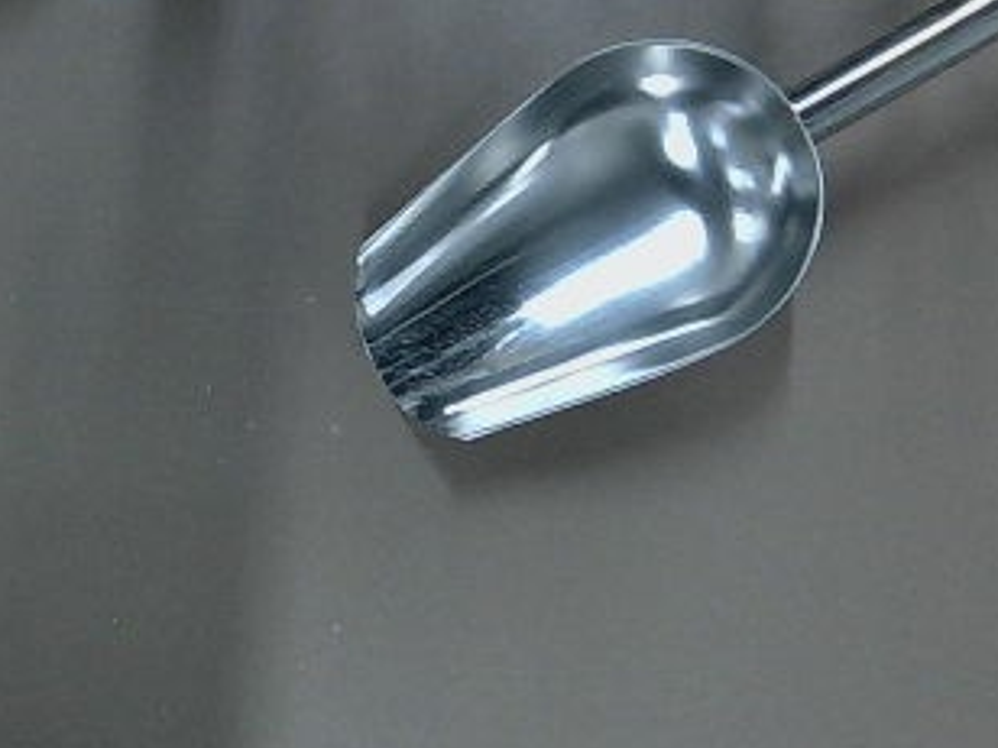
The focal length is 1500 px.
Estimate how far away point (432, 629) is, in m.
0.471
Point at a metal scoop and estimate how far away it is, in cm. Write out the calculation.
Pixel: (630, 221)
Opposite edges: (682, 43), (784, 299)
Span in the image = sqrt((784 - 682)^2 + (299 - 43)^2) = 276 px
Actual span ≈ 8.2 cm
Depth = focal length * actual span / span in the image = 1500 * 8.2 / 276 = 44.6 cm
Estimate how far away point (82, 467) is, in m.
0.485
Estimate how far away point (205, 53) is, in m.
0.503
